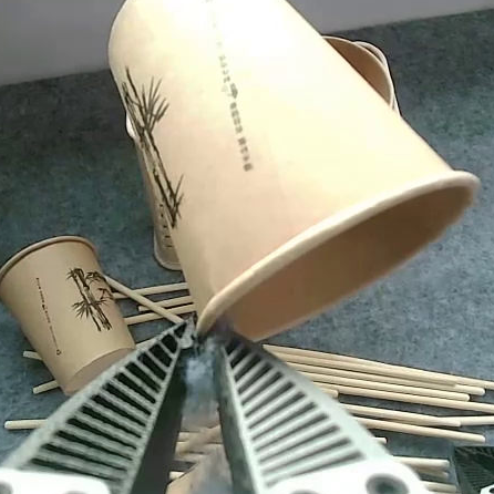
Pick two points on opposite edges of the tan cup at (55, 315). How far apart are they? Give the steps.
True size ≈ 6.0 cm
Endpoints: (26, 336), (104, 281)
Size in the image = sqrt((104 - 26)^2 + (336 - 281)^2) = 95 px
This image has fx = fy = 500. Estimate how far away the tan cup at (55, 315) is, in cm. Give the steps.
Distance from the camera = focal length * true size / size in the image = 500 * 6.0 / 95 = 31.6 cm
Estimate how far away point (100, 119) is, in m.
0.470
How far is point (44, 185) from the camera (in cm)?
43.6
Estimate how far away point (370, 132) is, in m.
0.107
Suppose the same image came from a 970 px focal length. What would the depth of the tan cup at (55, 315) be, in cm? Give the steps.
Distance from the camera = focal length * true size / size in the image = 970 * 6.0 / 95 = 61.3 cm
